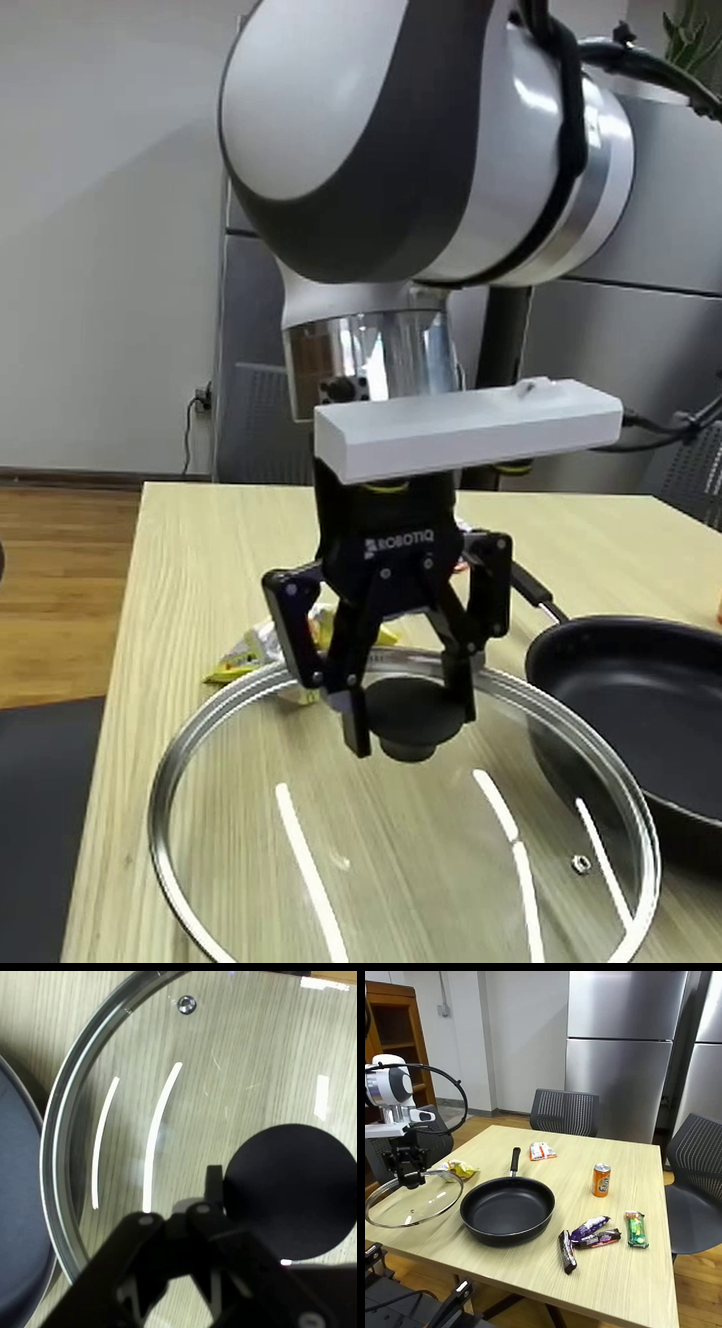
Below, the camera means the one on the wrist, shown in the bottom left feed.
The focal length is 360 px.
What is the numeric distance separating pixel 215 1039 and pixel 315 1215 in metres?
0.174

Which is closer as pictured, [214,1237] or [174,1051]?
[214,1237]

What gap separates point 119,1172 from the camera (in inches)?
11.83

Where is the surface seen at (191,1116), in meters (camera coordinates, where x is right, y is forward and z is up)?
(0.011, 0.282, 0.026)

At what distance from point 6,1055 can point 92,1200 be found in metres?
0.134

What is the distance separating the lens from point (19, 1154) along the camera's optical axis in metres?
0.314

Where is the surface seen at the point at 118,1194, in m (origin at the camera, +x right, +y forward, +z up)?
(-0.048, 0.302, -0.036)

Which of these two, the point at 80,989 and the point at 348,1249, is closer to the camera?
the point at 348,1249

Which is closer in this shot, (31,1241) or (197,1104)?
(197,1104)

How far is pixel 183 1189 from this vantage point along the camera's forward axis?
0.289 meters

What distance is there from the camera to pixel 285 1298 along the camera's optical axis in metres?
0.072

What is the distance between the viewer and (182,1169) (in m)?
0.288

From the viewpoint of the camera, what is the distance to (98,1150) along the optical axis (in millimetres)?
303

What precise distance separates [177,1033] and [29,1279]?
0.237 meters

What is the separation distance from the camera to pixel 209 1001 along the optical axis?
0.271 metres

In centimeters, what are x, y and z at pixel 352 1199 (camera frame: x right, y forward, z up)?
(7.0, 14.0, -2.0)

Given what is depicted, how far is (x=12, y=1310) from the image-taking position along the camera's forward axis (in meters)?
0.314

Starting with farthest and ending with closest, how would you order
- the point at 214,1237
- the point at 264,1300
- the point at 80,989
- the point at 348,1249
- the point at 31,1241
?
1. the point at 31,1241
2. the point at 80,989
3. the point at 348,1249
4. the point at 214,1237
5. the point at 264,1300

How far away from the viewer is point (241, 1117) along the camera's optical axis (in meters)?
0.274

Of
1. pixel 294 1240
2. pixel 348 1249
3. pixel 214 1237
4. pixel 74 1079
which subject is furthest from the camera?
pixel 348 1249

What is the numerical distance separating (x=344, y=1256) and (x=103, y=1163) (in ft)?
0.670

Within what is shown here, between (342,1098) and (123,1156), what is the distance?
0.574 ft

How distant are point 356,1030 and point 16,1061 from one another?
0.257 m
